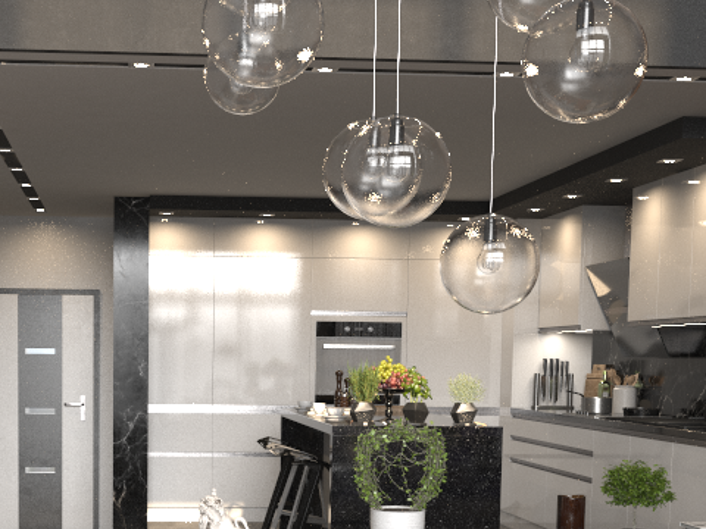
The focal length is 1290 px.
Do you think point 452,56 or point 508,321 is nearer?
point 452,56

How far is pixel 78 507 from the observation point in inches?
412

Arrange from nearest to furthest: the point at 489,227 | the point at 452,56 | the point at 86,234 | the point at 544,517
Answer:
the point at 489,227
the point at 452,56
the point at 544,517
the point at 86,234

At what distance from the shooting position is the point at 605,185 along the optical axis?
8110 millimetres

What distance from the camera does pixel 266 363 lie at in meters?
9.78

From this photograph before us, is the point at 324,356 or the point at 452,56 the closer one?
the point at 452,56

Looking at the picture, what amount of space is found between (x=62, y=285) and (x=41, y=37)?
230 inches

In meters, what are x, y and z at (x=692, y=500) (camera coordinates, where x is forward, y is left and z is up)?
(6.66, -1.72, -1.20)

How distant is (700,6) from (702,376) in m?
3.21

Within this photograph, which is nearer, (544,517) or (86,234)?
(544,517)

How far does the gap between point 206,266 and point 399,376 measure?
10.6 ft

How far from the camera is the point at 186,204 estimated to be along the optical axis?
30.5ft

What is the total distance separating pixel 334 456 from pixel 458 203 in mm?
3414

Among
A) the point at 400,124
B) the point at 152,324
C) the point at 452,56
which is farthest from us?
the point at 152,324

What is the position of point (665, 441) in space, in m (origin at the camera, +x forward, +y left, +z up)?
(7.03, -1.66, -0.95)

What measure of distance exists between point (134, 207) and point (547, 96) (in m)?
7.00

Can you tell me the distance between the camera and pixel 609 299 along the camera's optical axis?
346 inches

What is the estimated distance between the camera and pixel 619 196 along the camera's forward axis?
339 inches

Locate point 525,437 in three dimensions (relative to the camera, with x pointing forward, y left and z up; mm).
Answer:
(9384, -1243, -1245)

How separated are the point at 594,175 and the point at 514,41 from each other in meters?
2.52

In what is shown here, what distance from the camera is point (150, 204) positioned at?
30.4 ft

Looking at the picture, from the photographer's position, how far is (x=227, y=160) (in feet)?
25.3

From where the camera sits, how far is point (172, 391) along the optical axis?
963cm
